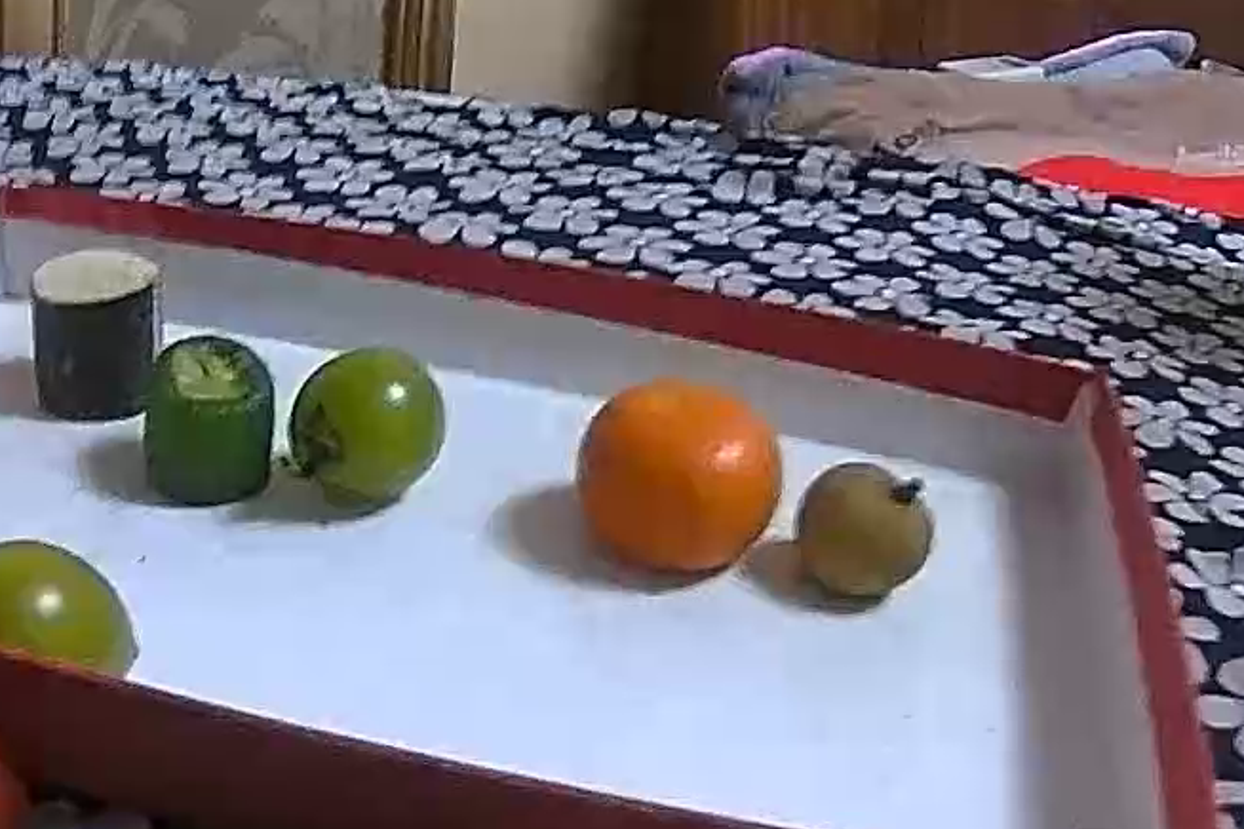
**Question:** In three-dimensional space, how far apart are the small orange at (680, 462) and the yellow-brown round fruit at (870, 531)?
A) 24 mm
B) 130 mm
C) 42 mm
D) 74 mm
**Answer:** C) 42 mm

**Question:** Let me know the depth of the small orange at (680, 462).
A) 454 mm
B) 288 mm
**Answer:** B) 288 mm

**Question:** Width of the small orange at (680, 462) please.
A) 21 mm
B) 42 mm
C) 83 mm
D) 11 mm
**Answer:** B) 42 mm

